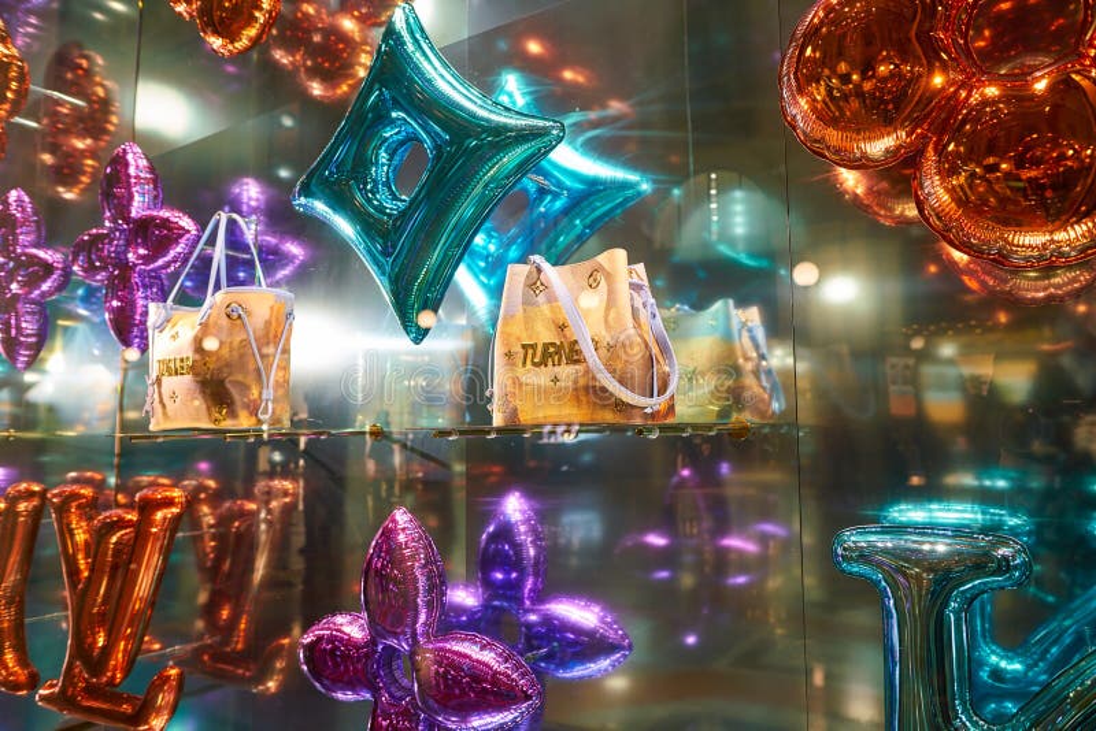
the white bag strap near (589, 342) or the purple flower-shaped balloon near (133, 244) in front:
the white bag strap
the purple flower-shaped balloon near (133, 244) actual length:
0.45 metres
